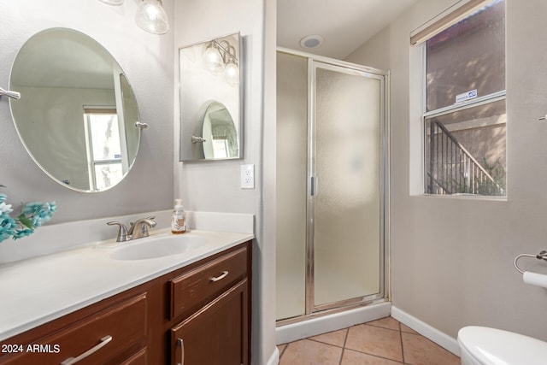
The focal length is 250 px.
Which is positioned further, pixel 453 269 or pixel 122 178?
pixel 453 269

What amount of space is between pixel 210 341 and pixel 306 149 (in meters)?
1.38

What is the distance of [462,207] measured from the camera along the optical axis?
5.30 ft

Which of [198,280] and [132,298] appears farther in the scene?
[198,280]

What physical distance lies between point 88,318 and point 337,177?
1.77m

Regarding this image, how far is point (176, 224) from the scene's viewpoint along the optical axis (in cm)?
133

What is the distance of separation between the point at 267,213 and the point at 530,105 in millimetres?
1491

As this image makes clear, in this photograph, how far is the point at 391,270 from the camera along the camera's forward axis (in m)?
2.15

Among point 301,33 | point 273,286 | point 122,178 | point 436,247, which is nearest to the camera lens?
point 122,178

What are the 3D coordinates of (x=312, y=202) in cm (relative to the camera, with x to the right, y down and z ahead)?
(30, 15, 191)

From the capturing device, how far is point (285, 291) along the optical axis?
184 centimetres

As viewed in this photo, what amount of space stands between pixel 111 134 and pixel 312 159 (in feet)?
4.28

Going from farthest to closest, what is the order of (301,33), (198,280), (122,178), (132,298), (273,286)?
(301,33)
(273,286)
(122,178)
(198,280)
(132,298)

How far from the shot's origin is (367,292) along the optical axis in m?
2.12

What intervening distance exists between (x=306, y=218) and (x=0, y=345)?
164cm

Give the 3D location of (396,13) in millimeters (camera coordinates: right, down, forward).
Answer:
(1014, -1399, 2031)

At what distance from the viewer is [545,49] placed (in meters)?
1.22

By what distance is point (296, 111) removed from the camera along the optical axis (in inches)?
73.7

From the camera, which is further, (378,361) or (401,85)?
(401,85)

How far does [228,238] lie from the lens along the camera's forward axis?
47.5 inches

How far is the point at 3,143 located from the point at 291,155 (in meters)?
1.48

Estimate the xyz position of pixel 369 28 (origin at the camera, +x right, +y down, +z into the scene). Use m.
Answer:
(0.87, -1.40, 2.23)

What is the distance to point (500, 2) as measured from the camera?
152 centimetres
